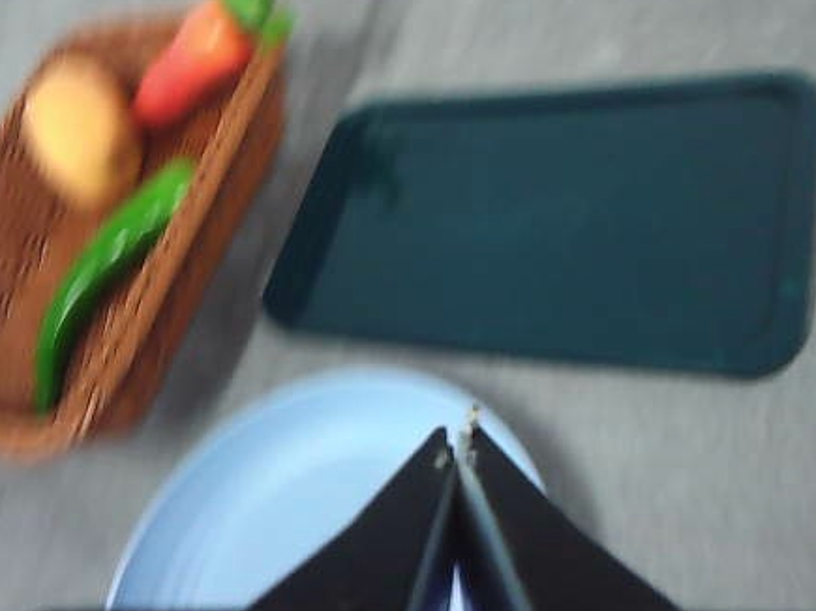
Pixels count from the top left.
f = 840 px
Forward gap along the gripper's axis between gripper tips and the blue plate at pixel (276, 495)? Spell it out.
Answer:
Twenty-three centimetres.
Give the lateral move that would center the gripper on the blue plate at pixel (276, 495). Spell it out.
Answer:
Left by eight centimetres.
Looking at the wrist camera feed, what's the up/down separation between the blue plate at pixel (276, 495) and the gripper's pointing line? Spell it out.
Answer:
Down by sixteen centimetres.
